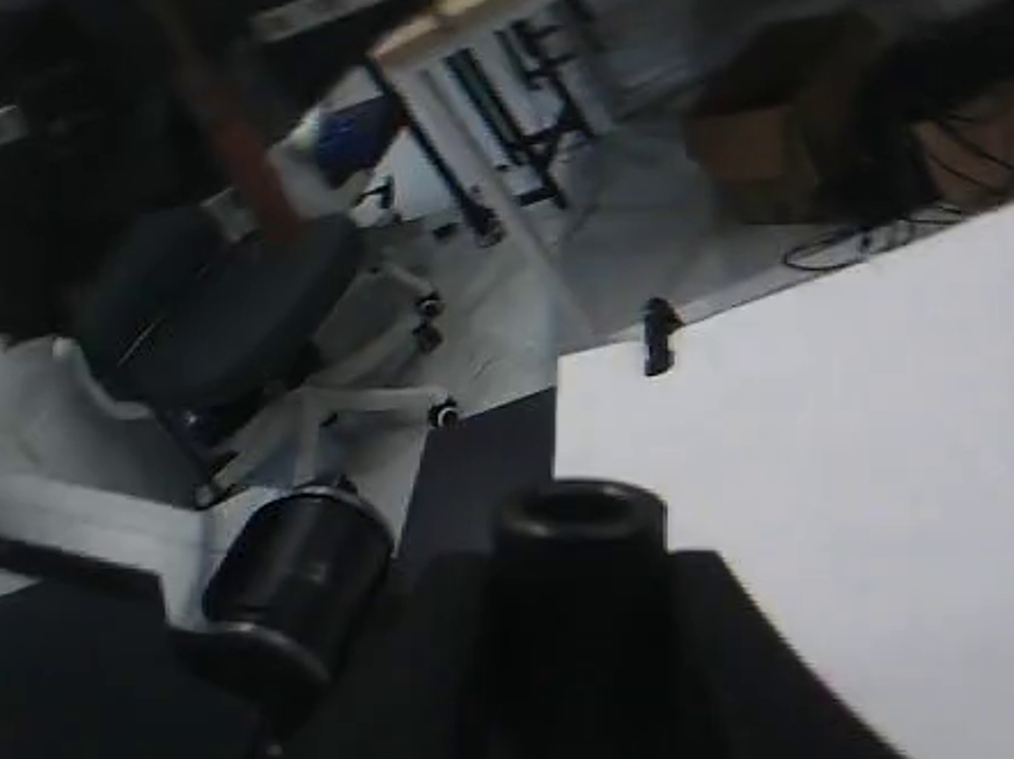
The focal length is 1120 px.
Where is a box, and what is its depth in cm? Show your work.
Location: (767, 127)
Edges: (747, 221), (799, 22)
Size in pixels = √((799 - 747)² + (221 - 22)²) = 206 px
Physical size ≈ 41.5 cm
Depth = focal length × physical size / size in pixels = 1120 × 41.5 / 206 = 225.6 cm
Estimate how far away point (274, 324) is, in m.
2.084
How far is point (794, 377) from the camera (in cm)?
71.9
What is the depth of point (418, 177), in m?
3.253
